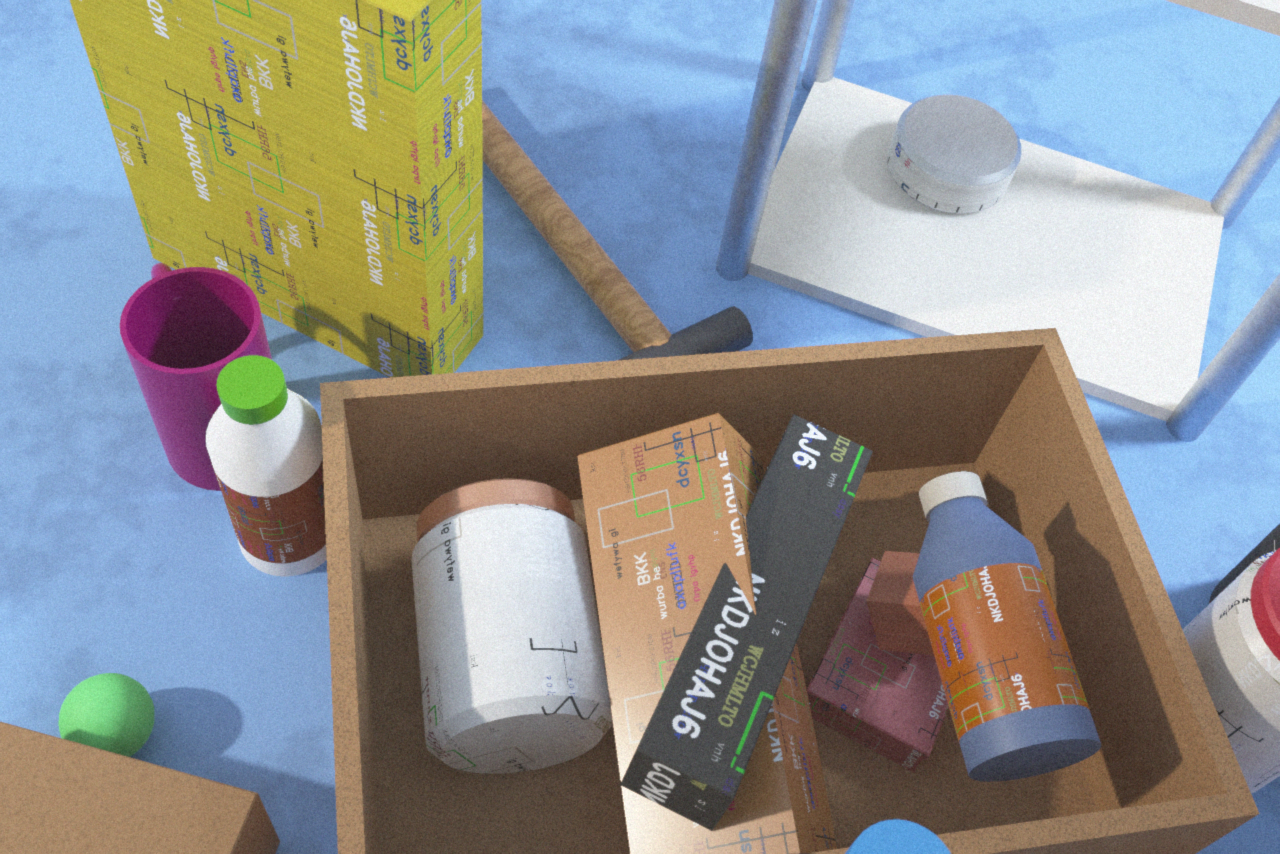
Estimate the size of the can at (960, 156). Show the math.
True span ≈ 8.3 cm
Edges: (894, 133), (1013, 174)
Span in pixels = √((1013 − 894)² + (174 − 133)²) = 126 px
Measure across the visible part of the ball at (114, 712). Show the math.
True span ≈ 4.1 cm
Edges: (65, 698), (153, 723)
Span in pixels = √((153 − 65)² + (723 − 698)²) = 91 px
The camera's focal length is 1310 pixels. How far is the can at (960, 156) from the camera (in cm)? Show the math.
Distance = focal length × true span ÷ span in pixels = 1310 × 8.3 ÷ 126 = 86.3 cm
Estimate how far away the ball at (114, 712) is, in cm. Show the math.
Distance = focal length × true span ÷ span in pixels = 1310 × 4.1 ÷ 91 = 59.0 cm
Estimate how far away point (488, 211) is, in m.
0.857
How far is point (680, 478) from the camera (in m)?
0.627
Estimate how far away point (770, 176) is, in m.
0.771
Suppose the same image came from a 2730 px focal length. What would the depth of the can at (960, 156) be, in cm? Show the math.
Distance = focal length × true span ÷ span in pixels = 2730 × 8.3 ÷ 126 = 179.8 cm
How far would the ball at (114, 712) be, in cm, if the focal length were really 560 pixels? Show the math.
Distance = focal length × true span ÷ span in pixels = 560 × 4.1 ÷ 91 = 25.2 cm
